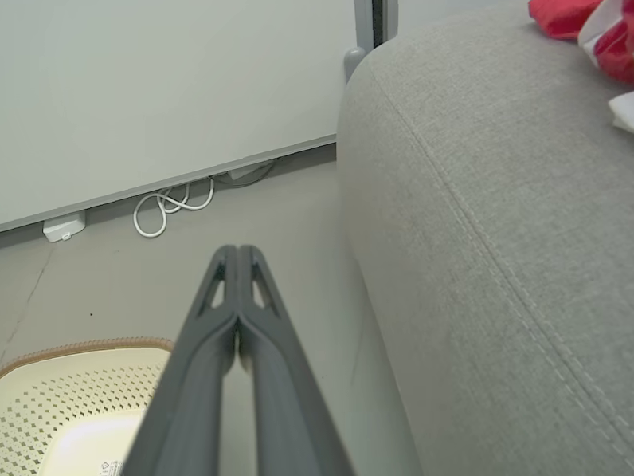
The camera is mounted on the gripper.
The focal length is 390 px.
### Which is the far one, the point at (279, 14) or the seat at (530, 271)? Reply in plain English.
My answer is the point at (279, 14).

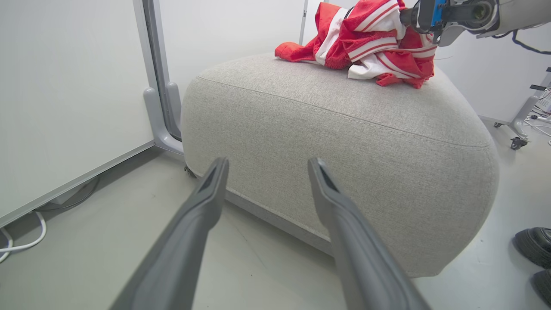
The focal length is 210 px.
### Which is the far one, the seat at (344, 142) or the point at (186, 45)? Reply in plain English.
My answer is the point at (186, 45).

